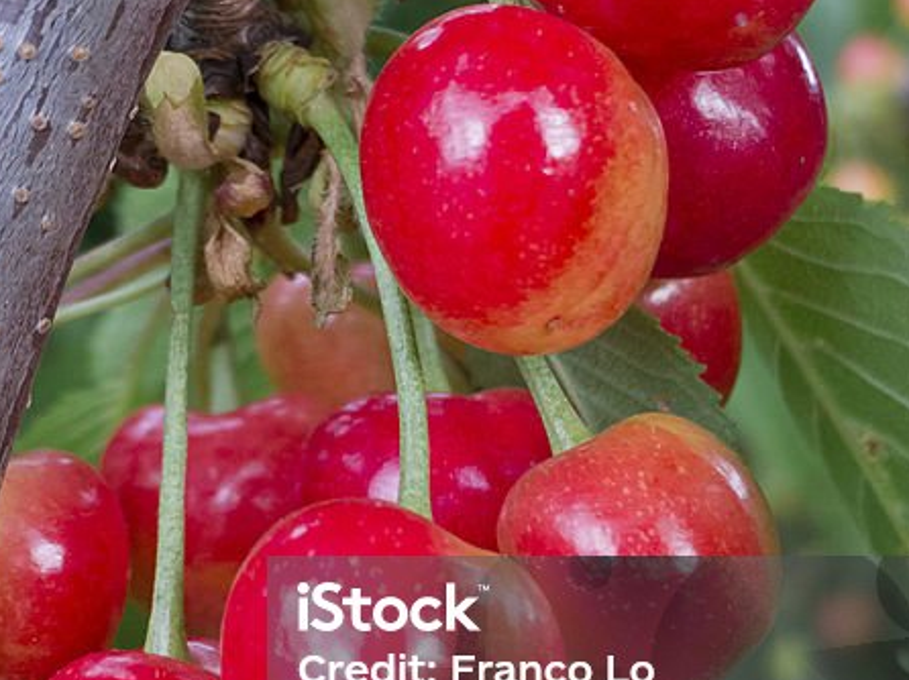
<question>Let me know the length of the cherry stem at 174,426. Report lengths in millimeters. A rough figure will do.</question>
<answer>That's around 34 mm.</answer>
